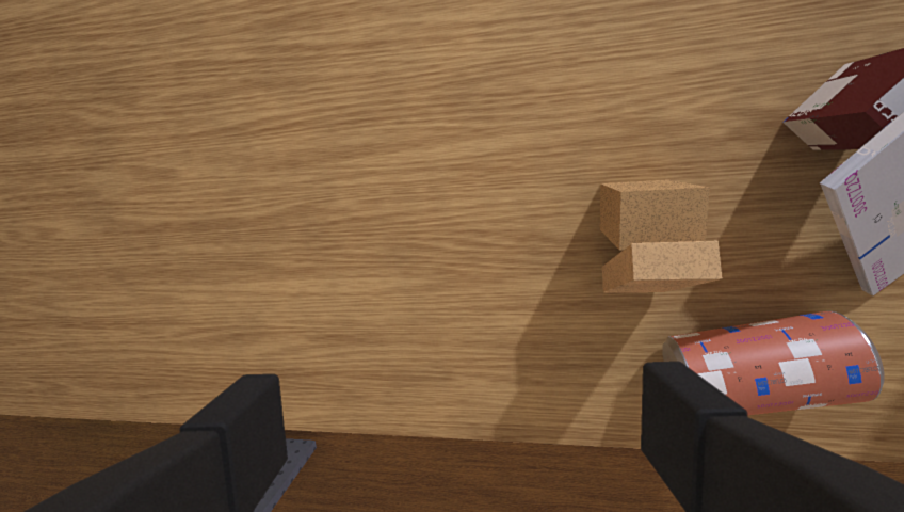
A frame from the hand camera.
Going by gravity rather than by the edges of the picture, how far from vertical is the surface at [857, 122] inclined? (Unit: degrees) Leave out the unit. 0
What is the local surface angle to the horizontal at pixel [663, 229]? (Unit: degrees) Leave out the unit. 0
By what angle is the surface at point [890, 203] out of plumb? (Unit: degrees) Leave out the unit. 55
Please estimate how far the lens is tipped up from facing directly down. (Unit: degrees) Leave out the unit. 17
